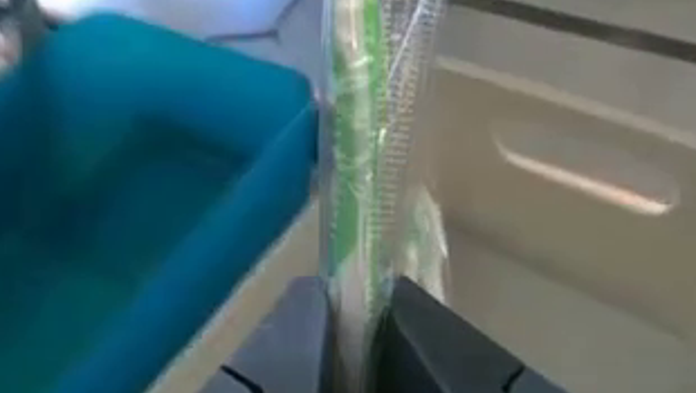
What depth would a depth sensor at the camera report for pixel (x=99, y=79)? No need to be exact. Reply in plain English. In this image, the depth of pixel (x=99, y=79) is roughly 314 millimeters.
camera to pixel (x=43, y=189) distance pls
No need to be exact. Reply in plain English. As far as I can tell, pixel (x=43, y=189) is 315 millimeters from the camera.
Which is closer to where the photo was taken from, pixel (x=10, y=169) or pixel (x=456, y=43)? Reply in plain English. In the depth comparison of pixel (x=10, y=169) and pixel (x=456, y=43), the closer one is pixel (x=10, y=169).
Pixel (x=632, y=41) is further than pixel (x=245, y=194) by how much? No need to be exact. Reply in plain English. Along the optical axis, pixel (x=632, y=41) is offset behind pixel (x=245, y=194) by 1507 millimeters.
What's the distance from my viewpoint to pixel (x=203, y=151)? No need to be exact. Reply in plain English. In this image, the depth of pixel (x=203, y=151) is roughly 323 millimeters.
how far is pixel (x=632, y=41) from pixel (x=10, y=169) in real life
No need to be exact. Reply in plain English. The Euclidean distance from pixel (x=10, y=169) to pixel (x=632, y=41) measures 1687 millimeters.
